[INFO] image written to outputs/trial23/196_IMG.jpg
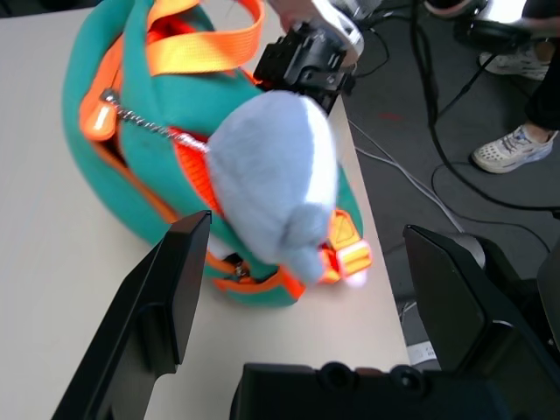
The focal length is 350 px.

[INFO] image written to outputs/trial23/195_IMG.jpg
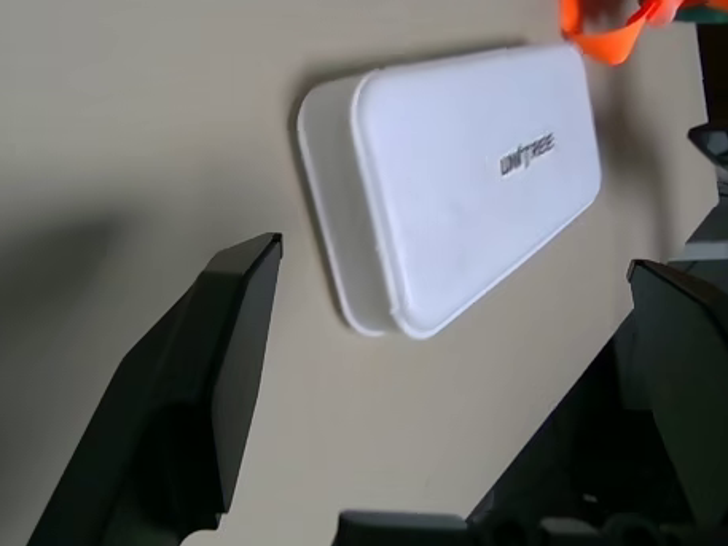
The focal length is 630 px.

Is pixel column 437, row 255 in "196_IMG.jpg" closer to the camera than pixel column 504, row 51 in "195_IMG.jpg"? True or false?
True
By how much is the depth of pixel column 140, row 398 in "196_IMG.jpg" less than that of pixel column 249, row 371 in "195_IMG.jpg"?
2.9 centimetres
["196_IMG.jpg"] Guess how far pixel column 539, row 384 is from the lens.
Approximately 6.7 centimetres
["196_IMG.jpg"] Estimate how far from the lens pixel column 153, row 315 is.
Approximately 7.8 centimetres
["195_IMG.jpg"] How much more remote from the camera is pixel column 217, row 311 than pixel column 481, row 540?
Approximately 3.2 centimetres
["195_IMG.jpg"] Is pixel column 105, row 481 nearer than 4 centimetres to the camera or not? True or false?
False
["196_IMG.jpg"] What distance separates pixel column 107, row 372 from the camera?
Approximately 6.2 centimetres
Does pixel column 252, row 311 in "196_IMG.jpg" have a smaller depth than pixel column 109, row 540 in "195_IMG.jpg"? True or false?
False
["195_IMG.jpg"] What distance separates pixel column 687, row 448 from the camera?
Approximately 10.0 centimetres
